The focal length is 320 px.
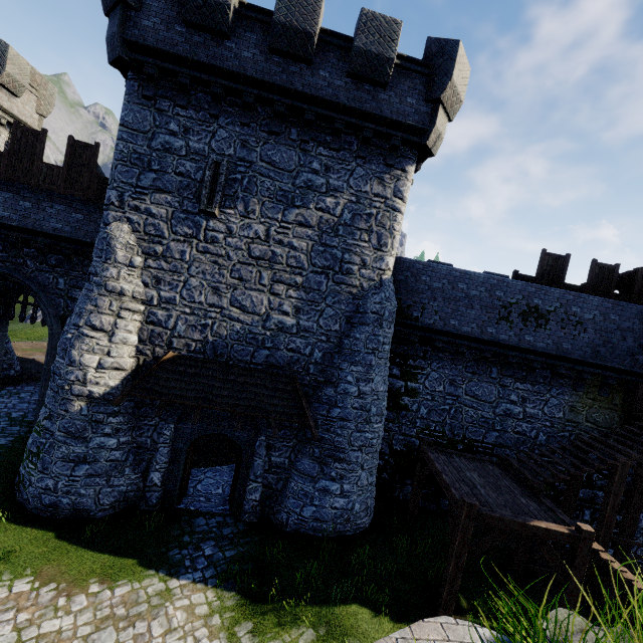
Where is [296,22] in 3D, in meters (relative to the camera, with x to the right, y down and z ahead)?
(-0.73, -8.92, 9.59)

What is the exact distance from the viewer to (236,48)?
9.92 meters

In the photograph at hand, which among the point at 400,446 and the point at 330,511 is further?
the point at 400,446

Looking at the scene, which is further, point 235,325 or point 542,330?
point 542,330

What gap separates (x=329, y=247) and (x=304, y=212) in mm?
1437

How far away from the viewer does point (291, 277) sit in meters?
11.1

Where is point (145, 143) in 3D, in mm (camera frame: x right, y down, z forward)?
(-5617, -5681, 10242)

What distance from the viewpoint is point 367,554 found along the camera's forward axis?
10070mm

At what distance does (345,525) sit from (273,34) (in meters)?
15.7

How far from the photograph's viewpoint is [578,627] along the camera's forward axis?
3.12 metres

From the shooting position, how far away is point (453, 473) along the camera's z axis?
1031 cm

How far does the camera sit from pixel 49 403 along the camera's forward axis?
1007cm

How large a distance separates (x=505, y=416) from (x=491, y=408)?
666mm

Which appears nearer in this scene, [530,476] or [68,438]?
[68,438]

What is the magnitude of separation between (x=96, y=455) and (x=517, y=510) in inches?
493

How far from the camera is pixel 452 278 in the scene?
12.9 meters

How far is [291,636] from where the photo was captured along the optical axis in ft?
24.8

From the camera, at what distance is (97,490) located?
10.1 metres

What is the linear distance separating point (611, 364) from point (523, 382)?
10.5 feet

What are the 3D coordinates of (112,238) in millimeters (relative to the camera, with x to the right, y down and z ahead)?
(-6617, -2618, 10156)

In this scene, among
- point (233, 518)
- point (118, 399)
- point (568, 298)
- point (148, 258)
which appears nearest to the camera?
point (118, 399)

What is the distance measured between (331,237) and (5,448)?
1476cm

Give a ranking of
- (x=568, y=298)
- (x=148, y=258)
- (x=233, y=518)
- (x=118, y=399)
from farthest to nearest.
(x=568, y=298)
(x=233, y=518)
(x=148, y=258)
(x=118, y=399)
